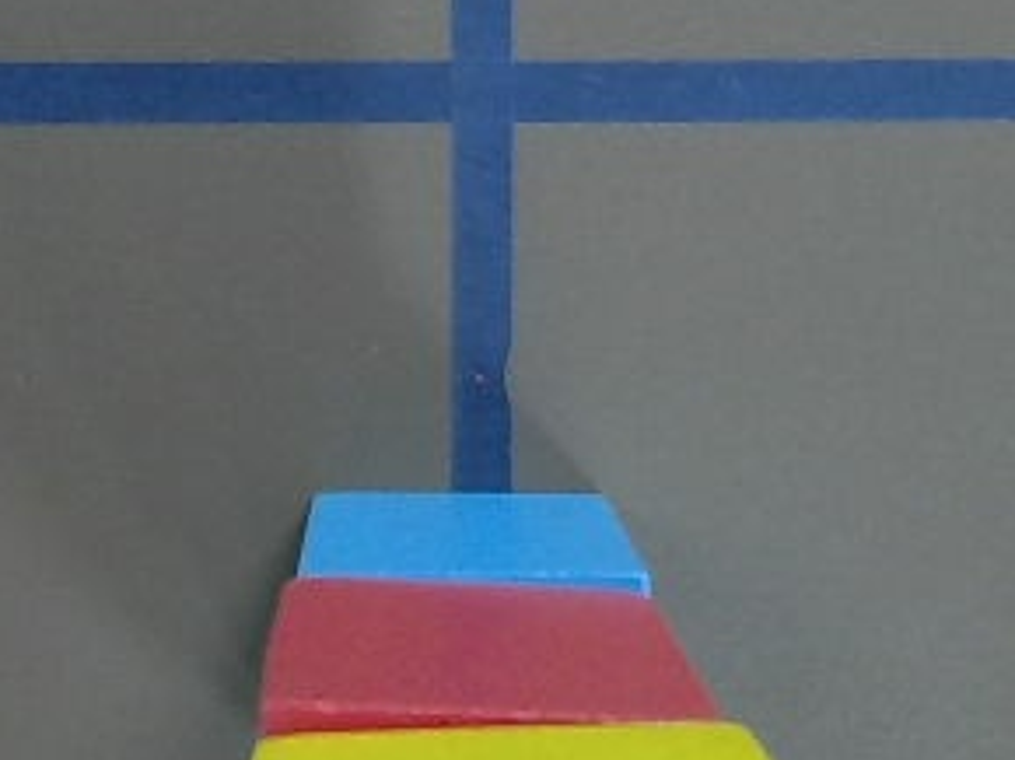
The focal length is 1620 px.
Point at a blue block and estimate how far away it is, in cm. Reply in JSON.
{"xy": [362, 534], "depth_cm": 24.4}
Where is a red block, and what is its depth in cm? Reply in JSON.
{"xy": [362, 653], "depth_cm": 19.5}
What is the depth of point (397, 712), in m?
0.179
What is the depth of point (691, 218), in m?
0.267
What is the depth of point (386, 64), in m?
0.264
